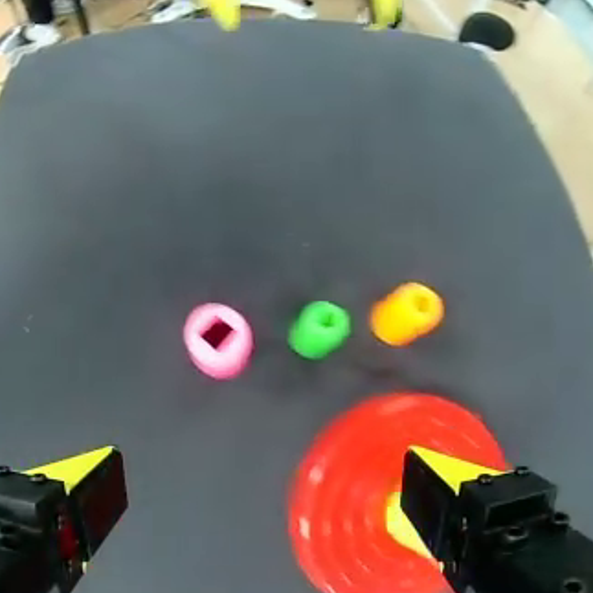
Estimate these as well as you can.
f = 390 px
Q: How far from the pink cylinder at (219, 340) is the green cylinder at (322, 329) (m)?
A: 0.06 m
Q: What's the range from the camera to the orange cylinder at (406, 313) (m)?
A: 0.24 m
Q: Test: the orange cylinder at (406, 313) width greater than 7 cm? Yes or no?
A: no
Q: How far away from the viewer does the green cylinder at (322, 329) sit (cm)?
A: 23 cm
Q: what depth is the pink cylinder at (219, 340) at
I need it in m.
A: 0.23 m
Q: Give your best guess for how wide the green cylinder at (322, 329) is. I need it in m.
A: 0.03 m
